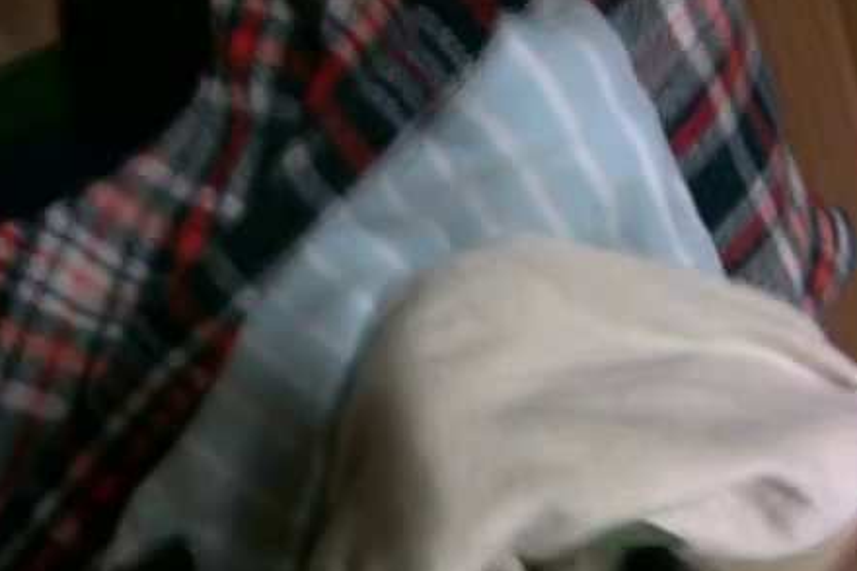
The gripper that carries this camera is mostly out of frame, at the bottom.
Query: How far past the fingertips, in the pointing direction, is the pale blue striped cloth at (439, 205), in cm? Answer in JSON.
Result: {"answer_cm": 6.0}
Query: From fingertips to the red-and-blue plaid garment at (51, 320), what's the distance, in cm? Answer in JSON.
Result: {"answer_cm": 10.2}
